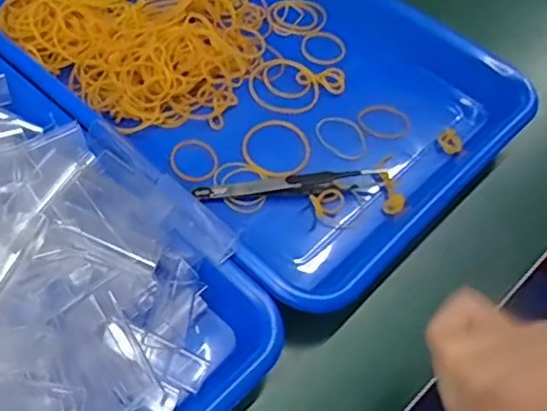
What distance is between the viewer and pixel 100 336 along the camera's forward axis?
10.96 inches

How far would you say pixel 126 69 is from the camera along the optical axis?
0.391 meters

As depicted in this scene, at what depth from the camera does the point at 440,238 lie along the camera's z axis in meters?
0.511

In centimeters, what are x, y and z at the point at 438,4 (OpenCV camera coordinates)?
(16.2, -20.7, 68.3)

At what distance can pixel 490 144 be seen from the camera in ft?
1.437

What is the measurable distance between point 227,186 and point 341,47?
160 mm

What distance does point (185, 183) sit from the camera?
0.374 m

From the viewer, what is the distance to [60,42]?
1.296 feet

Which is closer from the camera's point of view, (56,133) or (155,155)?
(56,133)

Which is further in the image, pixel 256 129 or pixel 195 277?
pixel 256 129

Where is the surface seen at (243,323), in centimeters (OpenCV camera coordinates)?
(-1.8, 6.3, 32.2)

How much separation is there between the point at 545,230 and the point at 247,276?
0.819 feet

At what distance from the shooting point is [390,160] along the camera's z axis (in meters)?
0.416

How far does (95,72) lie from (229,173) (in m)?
0.118

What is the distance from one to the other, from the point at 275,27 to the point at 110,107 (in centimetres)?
14.9

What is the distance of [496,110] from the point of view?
1.459ft

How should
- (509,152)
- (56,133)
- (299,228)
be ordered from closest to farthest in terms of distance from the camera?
(56,133)
(299,228)
(509,152)

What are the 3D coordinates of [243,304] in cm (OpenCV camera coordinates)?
(-1.7, 5.2, 31.9)

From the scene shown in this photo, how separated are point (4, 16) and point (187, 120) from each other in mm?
155

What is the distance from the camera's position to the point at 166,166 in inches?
14.86

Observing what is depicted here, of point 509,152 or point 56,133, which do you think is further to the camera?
point 509,152

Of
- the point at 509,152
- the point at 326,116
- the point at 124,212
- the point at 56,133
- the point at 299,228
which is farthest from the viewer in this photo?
the point at 509,152

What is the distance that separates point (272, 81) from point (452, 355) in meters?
0.241
